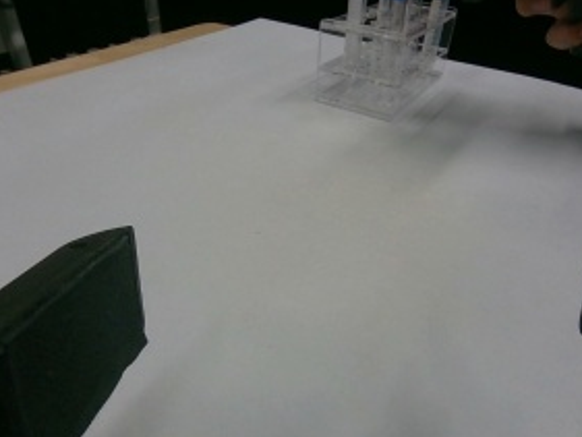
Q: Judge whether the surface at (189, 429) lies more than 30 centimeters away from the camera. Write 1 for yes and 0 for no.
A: 0
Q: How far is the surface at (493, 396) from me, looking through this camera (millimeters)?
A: 182 millimeters or so.
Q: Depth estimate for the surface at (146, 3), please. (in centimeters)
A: Around 250.7 centimeters.
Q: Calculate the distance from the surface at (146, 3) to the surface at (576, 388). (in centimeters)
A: I'd say 278.5 centimeters.
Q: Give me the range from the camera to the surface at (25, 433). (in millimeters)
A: I'd say 60 millimeters.
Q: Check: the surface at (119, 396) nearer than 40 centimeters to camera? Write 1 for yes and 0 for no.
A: 1
